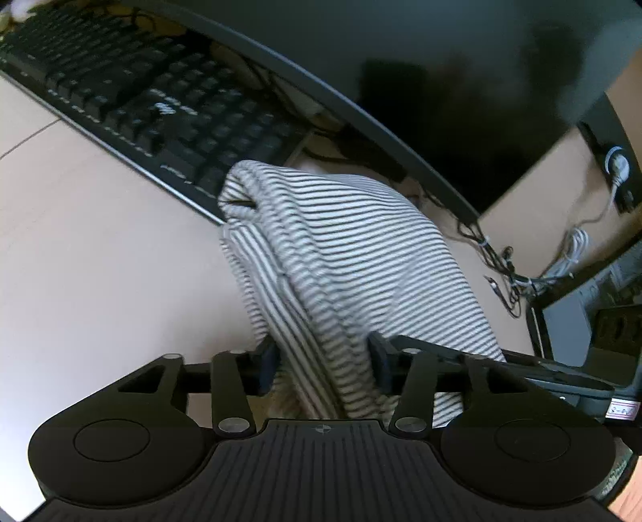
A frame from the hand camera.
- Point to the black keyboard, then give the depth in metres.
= column 161, row 105, 0.185 metres
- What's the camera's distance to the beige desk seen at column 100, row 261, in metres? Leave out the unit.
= 0.142
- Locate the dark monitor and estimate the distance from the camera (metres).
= column 441, row 80, 0.184 metres
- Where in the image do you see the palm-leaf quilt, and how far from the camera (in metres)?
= Not in this picture
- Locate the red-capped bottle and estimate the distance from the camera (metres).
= No red-capped bottle in this image
